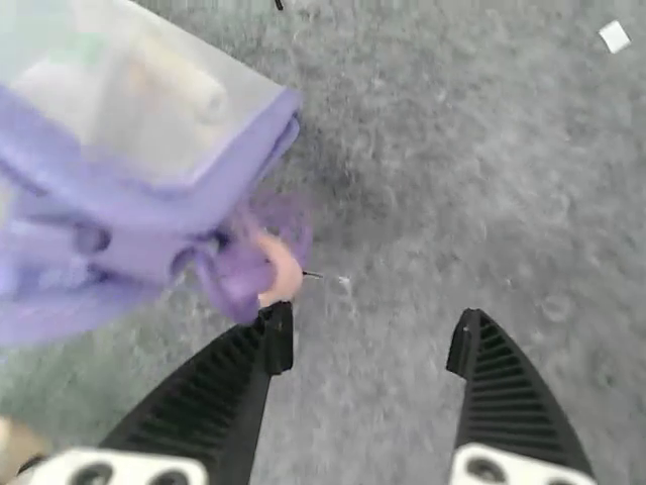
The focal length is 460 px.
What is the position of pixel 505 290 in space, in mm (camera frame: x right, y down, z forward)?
(94, 26, 230)

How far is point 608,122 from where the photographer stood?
23.0cm

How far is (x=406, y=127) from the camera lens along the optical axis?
0.243 metres

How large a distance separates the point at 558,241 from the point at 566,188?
27mm

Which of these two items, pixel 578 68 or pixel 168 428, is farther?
pixel 578 68

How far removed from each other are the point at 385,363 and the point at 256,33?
0.633 feet

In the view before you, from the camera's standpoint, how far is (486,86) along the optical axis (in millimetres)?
239

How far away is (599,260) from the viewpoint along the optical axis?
226 mm

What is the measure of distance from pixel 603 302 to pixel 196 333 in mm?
208

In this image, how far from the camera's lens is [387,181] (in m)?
0.242

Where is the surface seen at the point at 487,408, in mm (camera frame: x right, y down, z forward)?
(32, 33, 88)

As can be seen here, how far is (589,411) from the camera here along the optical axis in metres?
0.221

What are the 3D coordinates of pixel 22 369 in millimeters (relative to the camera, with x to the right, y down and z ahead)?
(-169, 75, 263)

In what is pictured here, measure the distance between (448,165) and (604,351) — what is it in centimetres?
11.7

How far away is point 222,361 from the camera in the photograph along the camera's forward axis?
0.351ft

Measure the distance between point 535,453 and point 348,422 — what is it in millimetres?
172

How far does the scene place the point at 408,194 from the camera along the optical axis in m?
0.241

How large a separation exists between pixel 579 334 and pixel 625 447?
57mm

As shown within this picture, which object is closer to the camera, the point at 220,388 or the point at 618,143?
the point at 220,388

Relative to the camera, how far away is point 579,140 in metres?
0.231

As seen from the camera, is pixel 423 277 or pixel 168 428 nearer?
pixel 168 428
